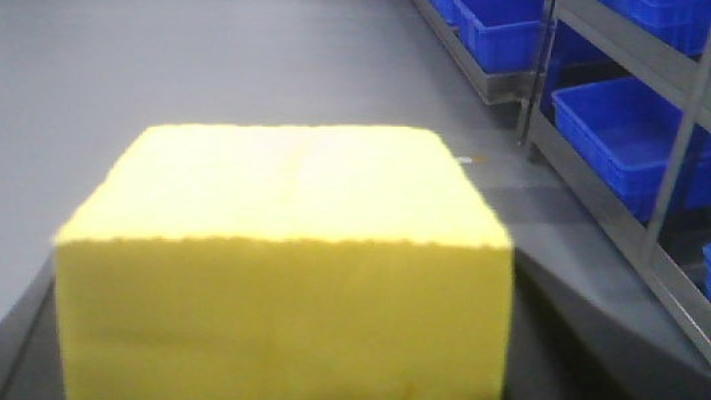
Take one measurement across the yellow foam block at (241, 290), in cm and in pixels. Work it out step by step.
Physical size ≈ 5.1 cm
Edge pixels: (55, 290), (512, 290)
Size in pixels = 512 − 55 = 457 px
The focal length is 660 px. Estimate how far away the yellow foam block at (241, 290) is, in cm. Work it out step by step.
Depth = focal length × physical size / size in pixels = 660 × 5.1 / 457 = 7.4 cm
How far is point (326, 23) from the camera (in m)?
3.319
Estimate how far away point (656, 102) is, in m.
1.877
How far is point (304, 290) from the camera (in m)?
0.073
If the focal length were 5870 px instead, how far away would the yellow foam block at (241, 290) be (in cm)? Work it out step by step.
Depth = focal length × physical size / size in pixels = 5870 × 5.1 / 457 = 65.5 cm
